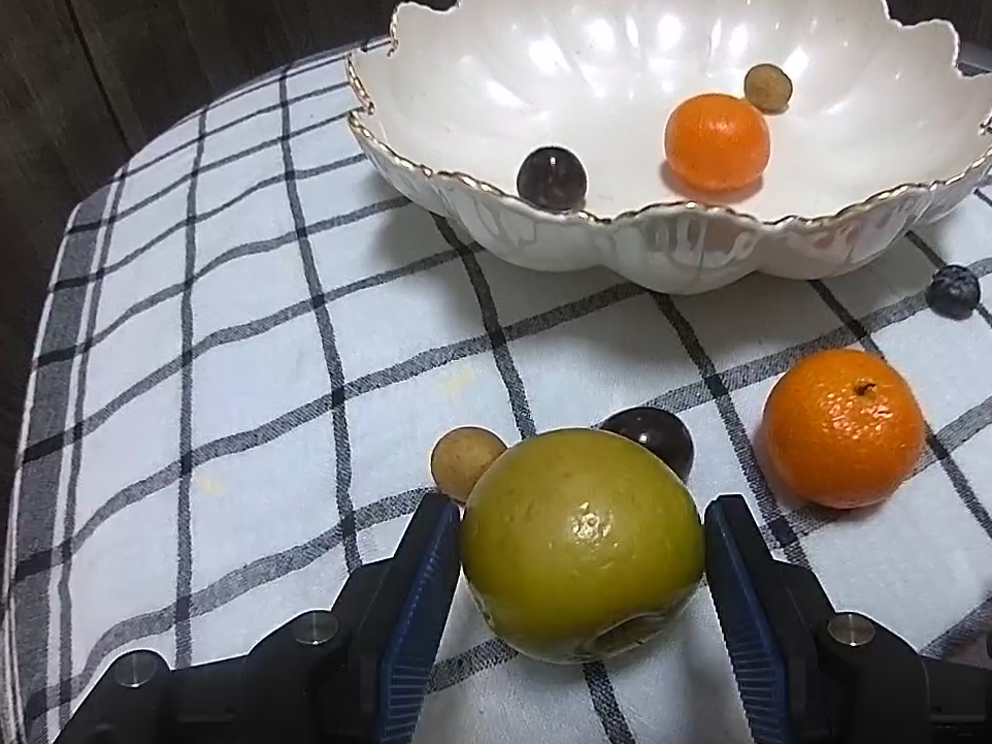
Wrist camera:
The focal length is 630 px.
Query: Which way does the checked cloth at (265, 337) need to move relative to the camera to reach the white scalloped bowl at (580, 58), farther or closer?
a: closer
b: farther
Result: b
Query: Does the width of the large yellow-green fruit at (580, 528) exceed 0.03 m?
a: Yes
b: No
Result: a
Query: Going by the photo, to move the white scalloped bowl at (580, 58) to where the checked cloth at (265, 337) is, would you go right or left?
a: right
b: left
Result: b
